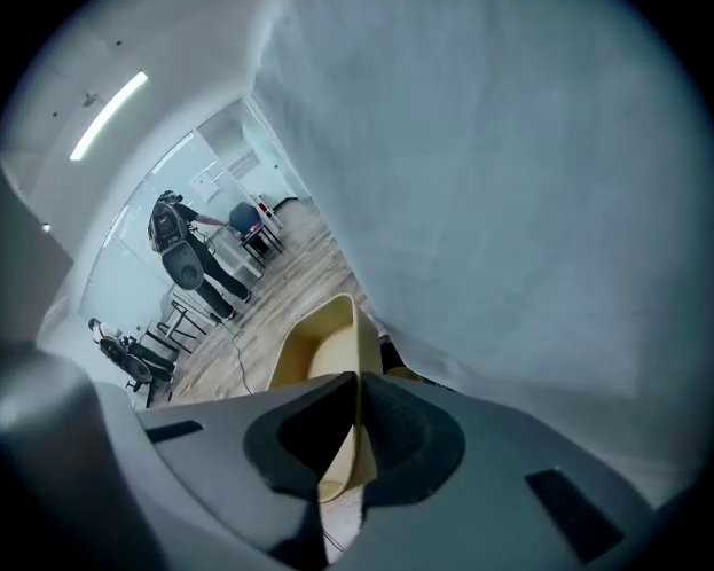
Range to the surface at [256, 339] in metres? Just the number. 1.27
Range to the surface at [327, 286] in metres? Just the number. 1.23
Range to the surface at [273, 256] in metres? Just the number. 2.24
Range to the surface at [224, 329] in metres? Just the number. 1.69
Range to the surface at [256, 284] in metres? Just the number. 1.93
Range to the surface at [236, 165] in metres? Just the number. 3.79
